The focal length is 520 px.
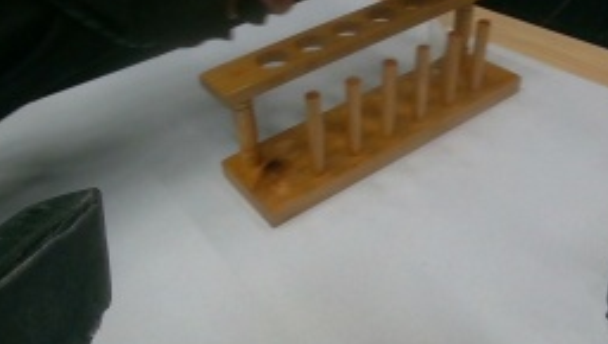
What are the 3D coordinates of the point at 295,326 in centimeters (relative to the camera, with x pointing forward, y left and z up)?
(27.2, 0.4, -8.2)

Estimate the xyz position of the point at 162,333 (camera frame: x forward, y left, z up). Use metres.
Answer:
(0.276, 0.076, -0.087)

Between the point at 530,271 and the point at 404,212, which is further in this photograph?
the point at 404,212

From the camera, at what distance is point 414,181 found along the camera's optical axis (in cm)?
35.0

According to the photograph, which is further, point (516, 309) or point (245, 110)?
point (245, 110)

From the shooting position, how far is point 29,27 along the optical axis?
28.9 cm

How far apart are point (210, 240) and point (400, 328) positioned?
5.11 inches

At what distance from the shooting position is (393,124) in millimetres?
358

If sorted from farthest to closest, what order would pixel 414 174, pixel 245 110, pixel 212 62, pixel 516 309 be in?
1. pixel 212 62
2. pixel 414 174
3. pixel 245 110
4. pixel 516 309

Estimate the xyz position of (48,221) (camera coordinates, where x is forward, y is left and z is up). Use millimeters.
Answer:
(75, 37, -7)

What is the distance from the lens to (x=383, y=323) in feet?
0.878

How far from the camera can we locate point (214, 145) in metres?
0.405

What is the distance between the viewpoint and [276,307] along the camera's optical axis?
0.927 ft

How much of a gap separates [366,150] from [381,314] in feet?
0.401

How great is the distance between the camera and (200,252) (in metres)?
0.319

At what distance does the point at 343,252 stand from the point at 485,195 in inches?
4.05

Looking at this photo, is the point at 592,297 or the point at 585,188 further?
the point at 585,188

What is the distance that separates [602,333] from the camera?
9.92 inches

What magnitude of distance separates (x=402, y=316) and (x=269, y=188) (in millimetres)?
119

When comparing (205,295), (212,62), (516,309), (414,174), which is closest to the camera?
(516,309)

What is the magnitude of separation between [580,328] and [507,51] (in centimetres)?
29.7

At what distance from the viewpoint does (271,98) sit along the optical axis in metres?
0.450

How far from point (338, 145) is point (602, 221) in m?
0.171
